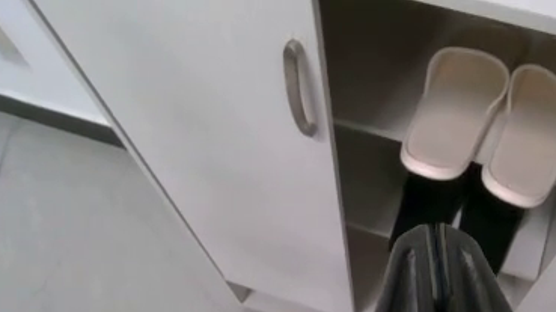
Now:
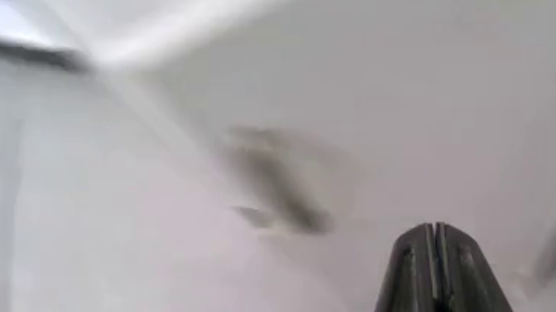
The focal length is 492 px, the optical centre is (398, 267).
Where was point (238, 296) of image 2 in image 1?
out of view
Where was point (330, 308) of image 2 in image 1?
out of view
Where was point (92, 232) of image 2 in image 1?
[61, 288]
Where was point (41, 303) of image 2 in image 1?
out of view
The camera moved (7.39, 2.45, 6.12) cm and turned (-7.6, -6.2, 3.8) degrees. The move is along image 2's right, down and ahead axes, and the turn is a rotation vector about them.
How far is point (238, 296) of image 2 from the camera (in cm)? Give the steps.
Same point in image 1: out of view, so can't triangulate
Estimated depth ≈ 113.1 cm
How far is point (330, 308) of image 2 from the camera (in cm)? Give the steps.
Same point in image 1: out of view, so can't triangulate
Estimated depth ≈ 109.2 cm
